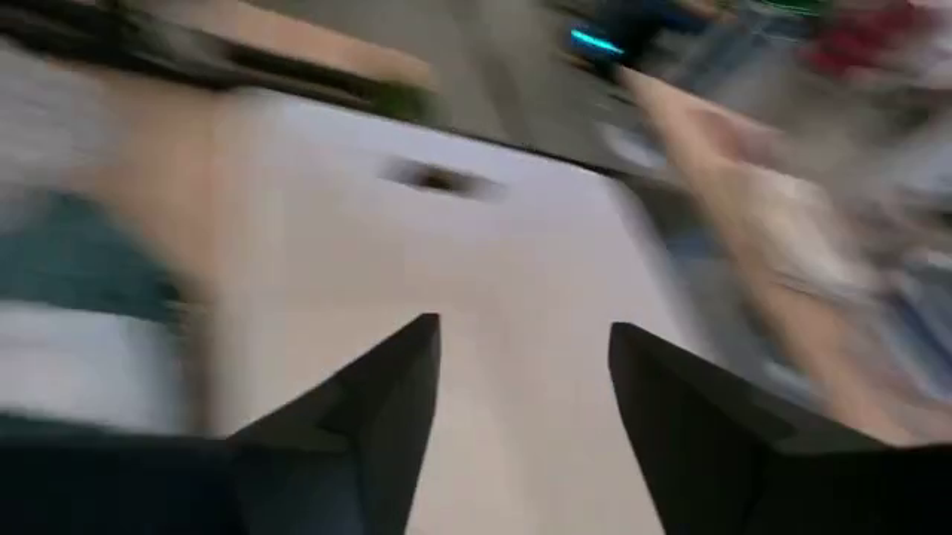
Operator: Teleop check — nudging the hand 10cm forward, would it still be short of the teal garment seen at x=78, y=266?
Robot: yes
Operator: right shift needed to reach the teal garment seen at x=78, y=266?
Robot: no
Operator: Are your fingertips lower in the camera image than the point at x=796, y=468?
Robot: no
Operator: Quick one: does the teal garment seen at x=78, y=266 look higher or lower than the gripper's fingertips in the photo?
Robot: higher
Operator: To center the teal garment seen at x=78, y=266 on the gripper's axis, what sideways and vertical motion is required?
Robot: 27.0cm left, 5.2cm down
